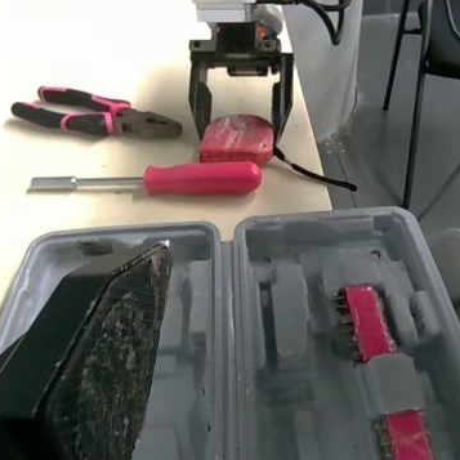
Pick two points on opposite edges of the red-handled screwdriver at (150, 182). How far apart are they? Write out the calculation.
Physical span ≈ 17.2 cm
Edges: (30, 188), (260, 177)
Span in the image = √((260 − 30)² + (188 − 177)²) = 230 px
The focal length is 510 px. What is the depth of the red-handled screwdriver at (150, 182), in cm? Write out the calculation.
Depth = focal length × physical span ÷ span in the image = 510 × 17.2 ÷ 230 = 38.1 cm
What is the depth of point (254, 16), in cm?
37.3
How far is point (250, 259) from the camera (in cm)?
31.2
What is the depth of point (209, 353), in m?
0.258
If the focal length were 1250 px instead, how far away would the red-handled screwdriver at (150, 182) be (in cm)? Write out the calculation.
Depth = focal length × physical span ÷ span in the image = 1250 × 17.2 ÷ 230 = 93.5 cm
